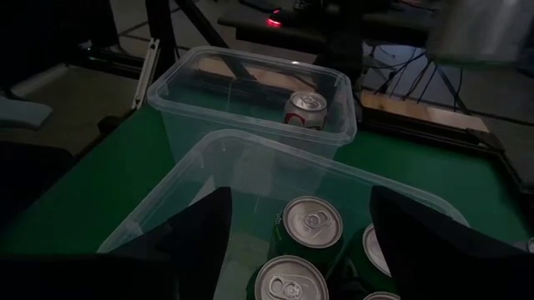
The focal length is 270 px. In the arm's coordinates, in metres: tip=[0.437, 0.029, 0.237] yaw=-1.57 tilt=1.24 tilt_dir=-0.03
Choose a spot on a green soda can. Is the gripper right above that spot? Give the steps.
Green soda can: pixel (288, 279)
Going straight down, the gripper lands: below the picture
Gap right in the picture ≈ 0.017 m
Gap up in the picture ≈ 0.024 m
Picture right, in the arm's axes = (cos(yaw), sin(yaw)) = (cos(-1.57), sin(-1.57)) = (0.001, -1.000)
Picture up, in the arm's axes = (-sin(yaw), cos(yaw)) = (1.000, 0.001)
Move = gap right × picture right + gap up × picture up = 0.017 × (0.001, -1.000) + 0.024 × (1.000, 0.001) = (0.024, -0.017) m
Target = tip + move = (0.437, 0.029) + (0.024, -0.017) = (0.461, 0.012) m
Distance to move = √(0.024² + (-0.017)²) = 0.029 m
Lined up (within 0.02 m)? 0.029 ≥ 0.02, so no
